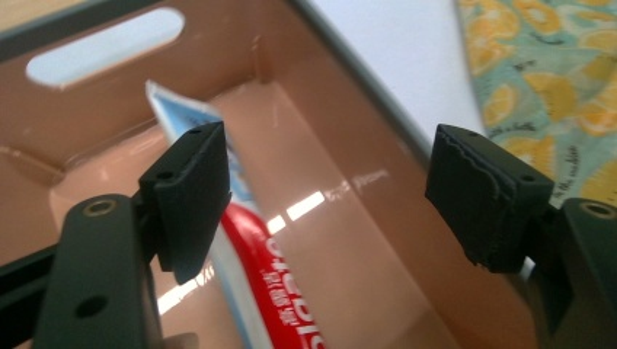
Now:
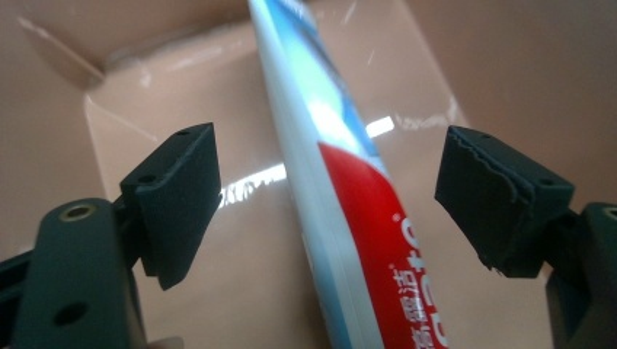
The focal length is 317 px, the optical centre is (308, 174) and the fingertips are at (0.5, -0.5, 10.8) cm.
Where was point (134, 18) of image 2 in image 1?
[84, 130]
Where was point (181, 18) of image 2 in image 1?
[121, 122]
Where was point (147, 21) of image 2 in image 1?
[95, 129]
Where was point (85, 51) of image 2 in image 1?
[49, 159]
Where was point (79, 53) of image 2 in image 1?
[44, 161]
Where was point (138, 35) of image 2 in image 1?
[89, 140]
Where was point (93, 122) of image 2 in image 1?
[57, 209]
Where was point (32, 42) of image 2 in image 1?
[10, 161]
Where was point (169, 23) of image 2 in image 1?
[112, 127]
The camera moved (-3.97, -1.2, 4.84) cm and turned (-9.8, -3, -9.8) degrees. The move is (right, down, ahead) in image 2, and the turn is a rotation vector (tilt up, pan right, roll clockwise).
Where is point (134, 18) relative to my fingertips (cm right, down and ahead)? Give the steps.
Same point in image 1: (84, 130)
Lens distortion: small, but the shift is too small to rely on once the turn is undone
Depth by eye ≈ 14.5 cm
Right of the camera ≈ -8.1 cm
Down from the camera ≈ -7.3 cm
From the fingertips = (right, down, depth) − fingertips = (-8.1, -7.3, 14.5) − (0.5, -0.5, 10.8) = (-8.6, -6.8, 3.7) cm
Between the fingers? no
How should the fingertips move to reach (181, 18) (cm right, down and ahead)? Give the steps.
Same point in image 1: (121, 122)
Lens distortion: small
Without the rotation = (121, 122) rotated by (9.8, 3, 9.8) degrees = (150, 36)
Disparity in x = 150 − 181 = -31 px
Pixels from centre = 150 − 308 = -158 px
Depth = (focal length × move right − pixels from centre × move ahead) / disparity = (317 × (-3.97) − (-158) × 4.84) / (-31) = (-1258.49 − (-764.72)) / (-31) = -493.77 / (-31) = 15.9 cm
Right of the camera ≈ -6.5 cm
Down from the camera ≈ -8.0 cm
From the fingertips = (right, down, depth) − fingertips = (-6.5, -8.0, 15.9) − (0.5, -0.5, 10.8) = (-7.0, -7.5, 5.1) cm
Between the fingers? no
